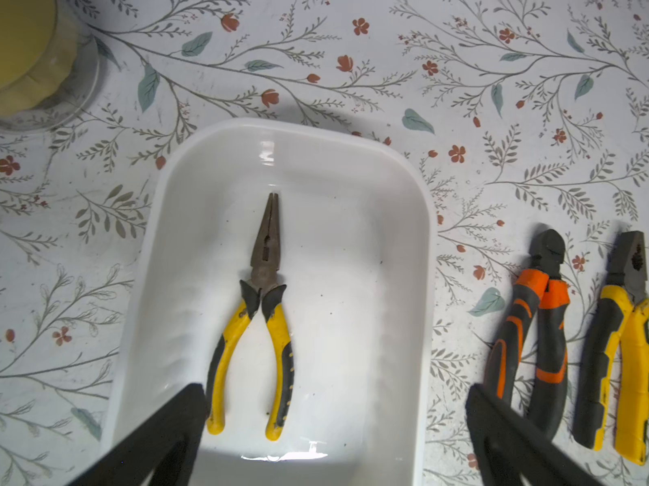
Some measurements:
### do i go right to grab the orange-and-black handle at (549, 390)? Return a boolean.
true

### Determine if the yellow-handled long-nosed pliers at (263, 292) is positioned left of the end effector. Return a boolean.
true

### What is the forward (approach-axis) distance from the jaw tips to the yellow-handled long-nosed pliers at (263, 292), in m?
0.103

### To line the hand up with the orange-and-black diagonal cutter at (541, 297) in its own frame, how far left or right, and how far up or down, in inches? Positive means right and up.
[6.6, -1.9]

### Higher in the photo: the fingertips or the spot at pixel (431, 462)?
the fingertips

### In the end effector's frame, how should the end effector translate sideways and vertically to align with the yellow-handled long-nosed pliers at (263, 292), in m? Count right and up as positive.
[-0.053, -0.035]

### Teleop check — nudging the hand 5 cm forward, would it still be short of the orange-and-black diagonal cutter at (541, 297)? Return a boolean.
true

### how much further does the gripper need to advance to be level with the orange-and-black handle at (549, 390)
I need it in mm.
78

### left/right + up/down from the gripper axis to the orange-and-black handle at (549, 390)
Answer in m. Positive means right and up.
[0.167, -0.104]

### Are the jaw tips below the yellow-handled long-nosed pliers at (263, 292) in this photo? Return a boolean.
true

